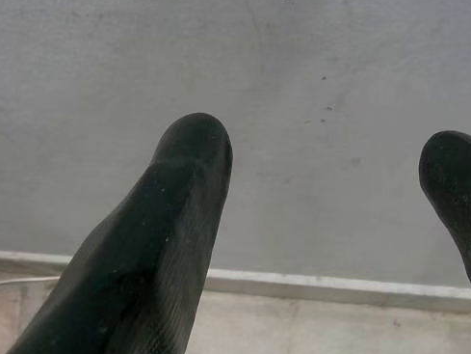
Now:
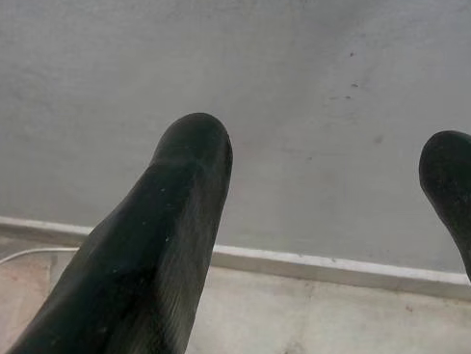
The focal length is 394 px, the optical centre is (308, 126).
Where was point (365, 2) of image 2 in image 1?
[335, 26]
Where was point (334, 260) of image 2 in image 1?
[319, 279]
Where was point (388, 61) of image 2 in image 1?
[362, 84]
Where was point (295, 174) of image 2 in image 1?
[272, 197]
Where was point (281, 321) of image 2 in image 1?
[266, 344]
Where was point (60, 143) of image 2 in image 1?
[23, 173]
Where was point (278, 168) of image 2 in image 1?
[255, 191]
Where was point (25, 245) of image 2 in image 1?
out of view
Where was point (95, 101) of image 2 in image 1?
[58, 131]
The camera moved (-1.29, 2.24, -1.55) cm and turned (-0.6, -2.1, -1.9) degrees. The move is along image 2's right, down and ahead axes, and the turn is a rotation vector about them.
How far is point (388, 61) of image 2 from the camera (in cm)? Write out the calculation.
In image 1: (362, 84)
Lens distortion: small
Without the rotation = (362, 84) rotated by (0.6, 2.1, 1.9) degrees = (378, 82)
Shift in y = 82 − 61 = 21 px
Pixels from centre = 82 − 126 = -44 px
Depth = (focal length × move down − pixels from centre × move ahead) / shift = (394 × 2.24 − (-44) × (-1.55)) / 21 = (882.56 − 68.2) / 21 = 814.36 / 21 = 38.8 cm
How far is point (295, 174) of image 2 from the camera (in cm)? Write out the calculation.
In image 1: (272, 197)
Lens distortion: small
Without the rotation = (272, 197) rotated by (0.6, 2.1, 1.9) degrees = (284, 192)
Shift in y = 192 − 174 = 18 px
Pixels from centre = 192 − 126 = 66 px
Depth = (focal length × move down − pixels from centre × move ahead) / shift = (394 × 2.24 − 66 × (-1.55)) / 18 = (882.56 − (-102.3)) / 18 = 984.86 / 18 = 54.7 cm
